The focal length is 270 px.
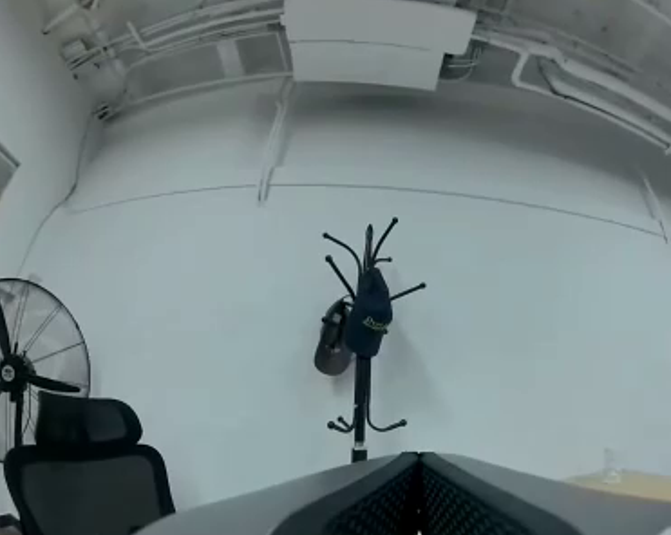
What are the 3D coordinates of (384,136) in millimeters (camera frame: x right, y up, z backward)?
(249, 766, -1549)

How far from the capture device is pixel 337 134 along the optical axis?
159.6cm

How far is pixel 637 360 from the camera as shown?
74.2 cm

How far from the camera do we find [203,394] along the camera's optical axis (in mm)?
988

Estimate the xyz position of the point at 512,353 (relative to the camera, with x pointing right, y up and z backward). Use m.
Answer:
(0.690, -0.326, -0.883)

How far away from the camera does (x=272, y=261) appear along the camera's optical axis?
1.212m

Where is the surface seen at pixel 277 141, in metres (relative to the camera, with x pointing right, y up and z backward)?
(-0.338, 0.698, -1.555)

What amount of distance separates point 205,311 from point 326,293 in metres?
0.518

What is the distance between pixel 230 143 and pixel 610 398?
2391mm

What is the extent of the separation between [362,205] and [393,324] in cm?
59.1

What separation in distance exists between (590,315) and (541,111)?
1.690 metres

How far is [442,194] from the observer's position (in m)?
1.288

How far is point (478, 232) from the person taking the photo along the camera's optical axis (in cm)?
116.4

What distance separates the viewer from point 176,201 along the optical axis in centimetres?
147.8

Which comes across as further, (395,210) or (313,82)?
(313,82)

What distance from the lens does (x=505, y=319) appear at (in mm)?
955

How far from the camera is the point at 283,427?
0.892 m

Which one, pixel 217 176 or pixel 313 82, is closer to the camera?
pixel 217 176

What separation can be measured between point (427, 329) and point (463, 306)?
0.614 feet

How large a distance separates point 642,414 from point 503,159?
1.593 metres

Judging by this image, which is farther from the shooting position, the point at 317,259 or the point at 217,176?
the point at 217,176
